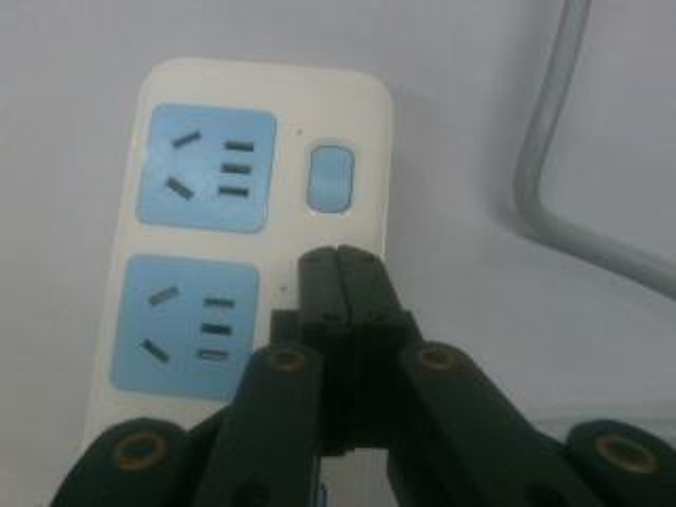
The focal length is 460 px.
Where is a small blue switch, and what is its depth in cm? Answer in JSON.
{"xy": [330, 174], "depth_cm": 12.2}
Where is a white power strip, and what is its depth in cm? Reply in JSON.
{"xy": [256, 178], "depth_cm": 12.2}
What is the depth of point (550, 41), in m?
0.158
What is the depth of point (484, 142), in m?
0.152
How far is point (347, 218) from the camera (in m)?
0.120
